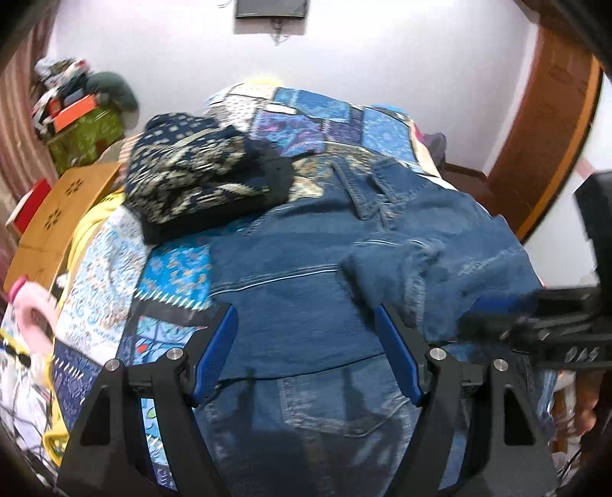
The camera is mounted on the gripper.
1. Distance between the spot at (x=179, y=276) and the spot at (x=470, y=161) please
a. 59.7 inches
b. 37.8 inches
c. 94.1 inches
c
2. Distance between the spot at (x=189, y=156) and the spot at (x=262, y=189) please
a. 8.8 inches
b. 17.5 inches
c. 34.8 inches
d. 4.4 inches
d
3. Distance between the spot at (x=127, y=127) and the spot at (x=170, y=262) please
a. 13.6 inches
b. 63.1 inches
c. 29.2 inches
b
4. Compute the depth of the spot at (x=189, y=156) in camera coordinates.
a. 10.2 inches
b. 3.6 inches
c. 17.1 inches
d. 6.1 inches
a
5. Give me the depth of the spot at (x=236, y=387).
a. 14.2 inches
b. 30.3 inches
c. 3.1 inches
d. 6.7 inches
d
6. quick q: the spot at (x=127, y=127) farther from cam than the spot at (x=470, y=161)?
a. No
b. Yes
a
